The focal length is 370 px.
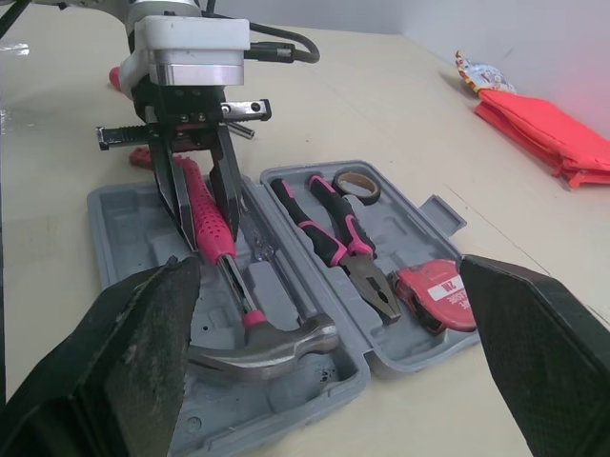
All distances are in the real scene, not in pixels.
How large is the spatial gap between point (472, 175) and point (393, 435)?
0.341 meters

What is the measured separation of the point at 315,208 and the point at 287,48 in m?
0.140

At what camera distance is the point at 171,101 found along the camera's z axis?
8.23 inches

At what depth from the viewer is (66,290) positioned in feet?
0.706

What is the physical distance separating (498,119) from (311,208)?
17.41 inches

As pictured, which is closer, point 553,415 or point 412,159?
point 553,415

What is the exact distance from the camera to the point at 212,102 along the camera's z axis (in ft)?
0.725

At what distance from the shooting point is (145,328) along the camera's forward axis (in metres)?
0.065

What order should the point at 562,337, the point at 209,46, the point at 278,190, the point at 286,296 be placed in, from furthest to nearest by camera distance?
the point at 278,190 > the point at 286,296 > the point at 209,46 > the point at 562,337

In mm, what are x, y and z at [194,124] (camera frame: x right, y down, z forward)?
(-66, -64, 222)

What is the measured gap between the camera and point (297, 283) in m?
0.231

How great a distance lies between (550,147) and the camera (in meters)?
0.514

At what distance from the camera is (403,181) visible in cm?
39.1

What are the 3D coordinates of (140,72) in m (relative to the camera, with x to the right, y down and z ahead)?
(-0.087, -0.084, 0.194)

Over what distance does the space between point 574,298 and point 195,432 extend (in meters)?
0.162

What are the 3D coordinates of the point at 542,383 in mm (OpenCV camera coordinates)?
(42, 27, 66)

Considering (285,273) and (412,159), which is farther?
(412,159)

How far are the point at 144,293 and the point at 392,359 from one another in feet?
0.606

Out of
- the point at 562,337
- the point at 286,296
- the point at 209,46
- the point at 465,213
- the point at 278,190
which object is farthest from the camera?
the point at 465,213

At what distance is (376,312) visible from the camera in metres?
0.236

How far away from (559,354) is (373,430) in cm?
15.9

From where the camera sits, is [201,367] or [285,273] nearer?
[201,367]

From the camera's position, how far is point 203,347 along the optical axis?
0.180 meters
